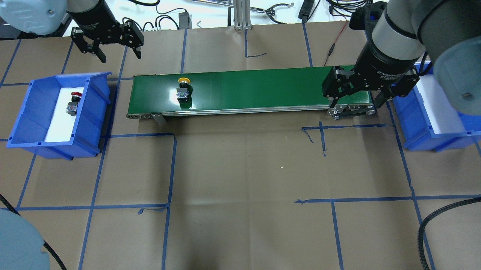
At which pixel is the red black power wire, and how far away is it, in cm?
(331, 49), 100.4 cm
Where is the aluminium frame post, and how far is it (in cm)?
(242, 9), 97.8 cm
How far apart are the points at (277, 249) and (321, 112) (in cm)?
46.3
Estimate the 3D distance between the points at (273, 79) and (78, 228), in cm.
76.0
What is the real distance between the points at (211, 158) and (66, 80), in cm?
61.1
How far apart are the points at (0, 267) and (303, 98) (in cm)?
77.7
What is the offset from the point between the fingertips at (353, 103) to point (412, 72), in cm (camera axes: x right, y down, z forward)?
5.8, -4.1, -9.5
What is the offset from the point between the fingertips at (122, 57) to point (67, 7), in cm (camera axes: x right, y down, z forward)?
-2.0, -4.1, -18.3
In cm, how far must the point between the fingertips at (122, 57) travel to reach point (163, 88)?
22.8
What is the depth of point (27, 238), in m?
0.238
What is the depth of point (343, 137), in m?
0.862
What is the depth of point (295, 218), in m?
0.761
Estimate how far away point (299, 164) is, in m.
0.830
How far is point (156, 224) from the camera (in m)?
0.775
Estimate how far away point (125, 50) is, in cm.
106.1
